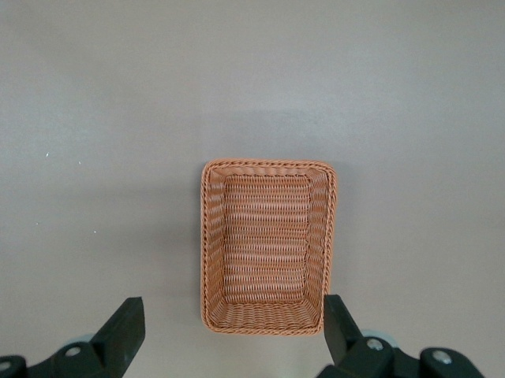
Q: The basket at (x=269, y=209) less wide than 10 centimeters? Write 1 for yes and 0 for no.
A: 0
Q: What distance is the basket at (x=269, y=209) from the camera at, in centimeters?
A: 60.7 centimeters
